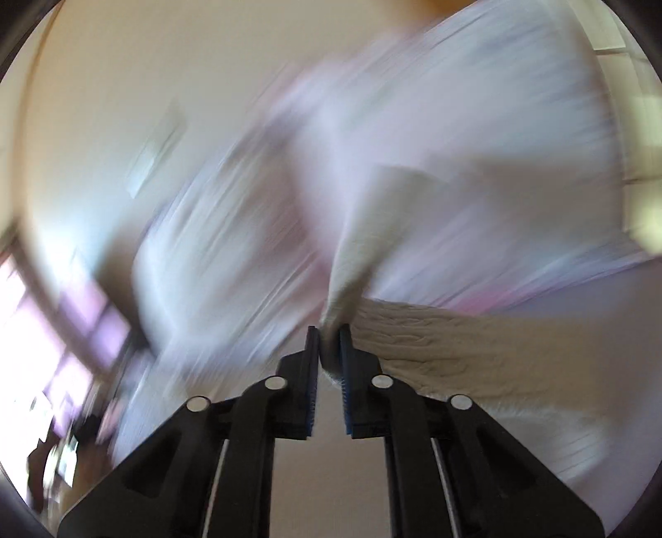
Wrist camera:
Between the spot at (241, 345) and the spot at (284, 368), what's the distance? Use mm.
Close to 363 millimeters.

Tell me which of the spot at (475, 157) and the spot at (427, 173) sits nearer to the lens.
Closer: the spot at (475, 157)

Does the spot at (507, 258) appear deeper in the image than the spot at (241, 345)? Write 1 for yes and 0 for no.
0

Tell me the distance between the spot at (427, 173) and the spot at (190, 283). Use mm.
approx 399 millimeters

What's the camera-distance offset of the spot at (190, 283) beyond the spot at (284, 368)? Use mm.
312 millimeters farther.

